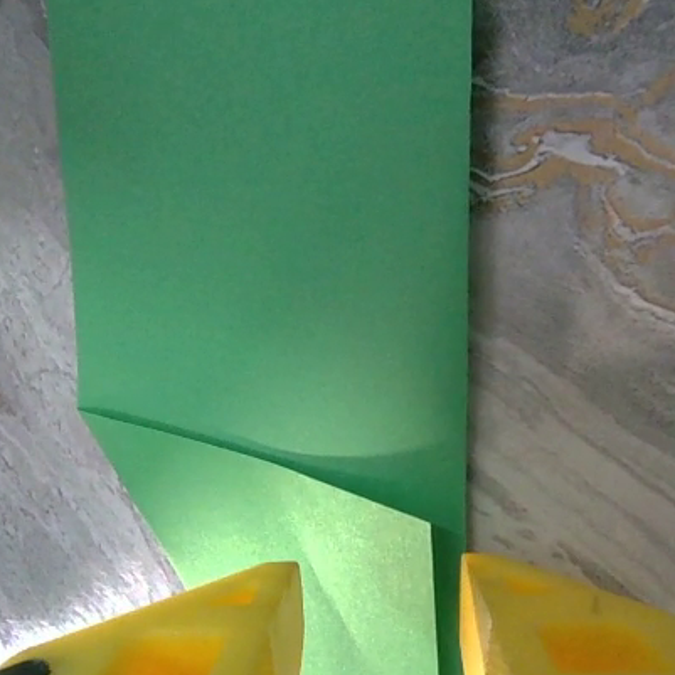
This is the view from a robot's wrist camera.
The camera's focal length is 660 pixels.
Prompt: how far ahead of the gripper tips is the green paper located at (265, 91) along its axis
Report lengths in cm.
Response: Close to 4.7 centimetres.

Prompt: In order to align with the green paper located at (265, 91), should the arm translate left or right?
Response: From what I can see, left.

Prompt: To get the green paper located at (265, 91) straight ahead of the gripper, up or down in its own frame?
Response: The gripper should go up.

